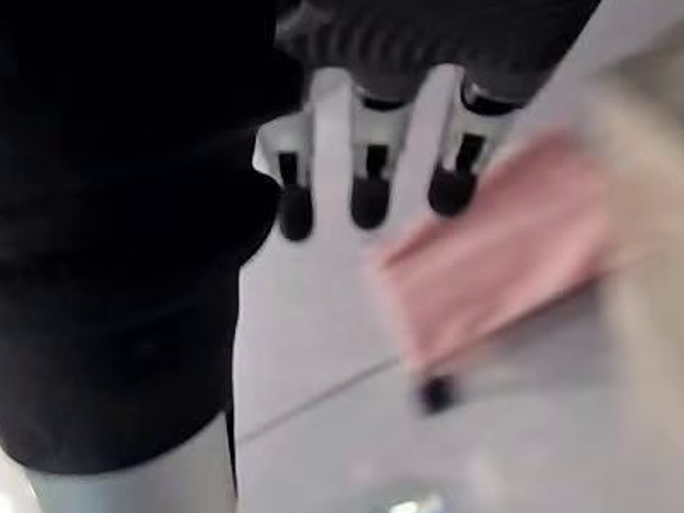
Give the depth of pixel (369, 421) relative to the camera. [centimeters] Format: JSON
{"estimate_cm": 79.3}
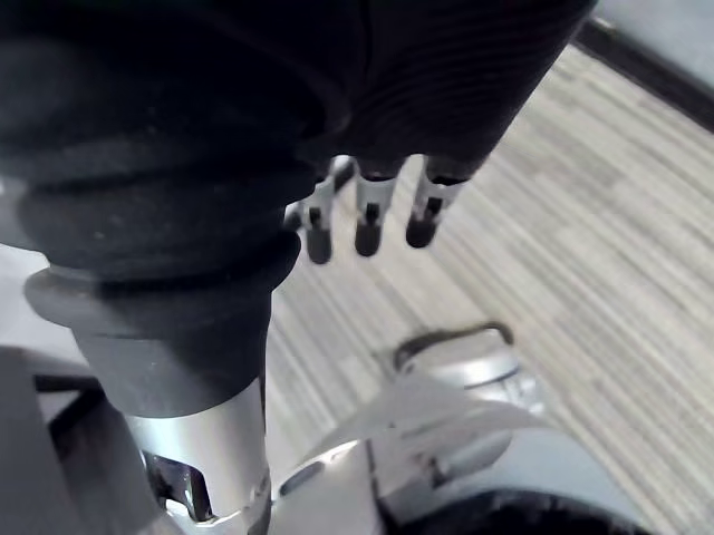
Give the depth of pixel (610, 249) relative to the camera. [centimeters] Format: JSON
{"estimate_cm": 53.6}
